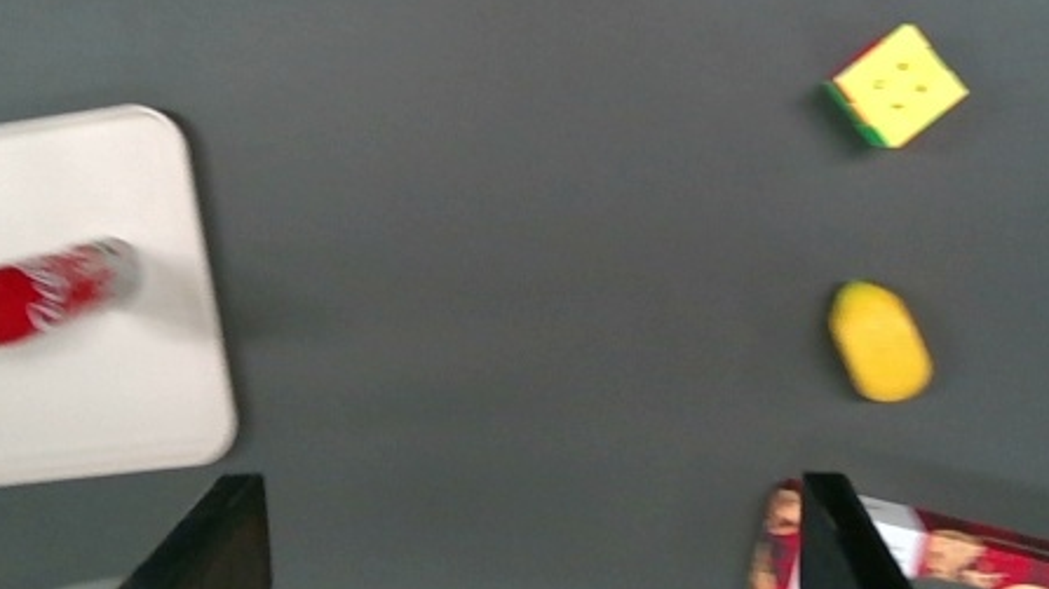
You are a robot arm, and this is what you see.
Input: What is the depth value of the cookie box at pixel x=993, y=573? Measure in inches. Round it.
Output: 23 inches
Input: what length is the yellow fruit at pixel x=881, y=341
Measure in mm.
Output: 82 millimeters
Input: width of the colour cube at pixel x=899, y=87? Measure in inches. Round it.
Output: 3 inches
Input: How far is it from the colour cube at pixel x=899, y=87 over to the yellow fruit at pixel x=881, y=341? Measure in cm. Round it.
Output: 16 centimeters
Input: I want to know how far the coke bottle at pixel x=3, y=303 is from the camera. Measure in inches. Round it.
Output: 20 inches
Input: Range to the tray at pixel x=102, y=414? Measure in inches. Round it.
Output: 26 inches
